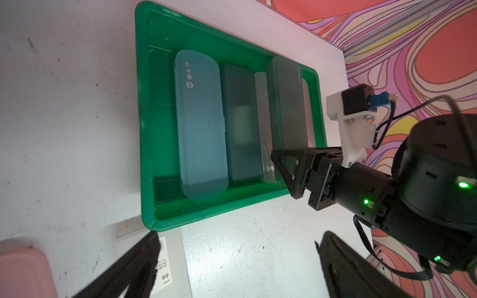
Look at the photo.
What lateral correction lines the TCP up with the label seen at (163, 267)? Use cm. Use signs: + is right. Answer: -9.3
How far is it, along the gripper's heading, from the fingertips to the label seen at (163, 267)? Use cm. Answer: 5.6
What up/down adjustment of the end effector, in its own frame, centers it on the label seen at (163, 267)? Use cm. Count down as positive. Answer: 12.7
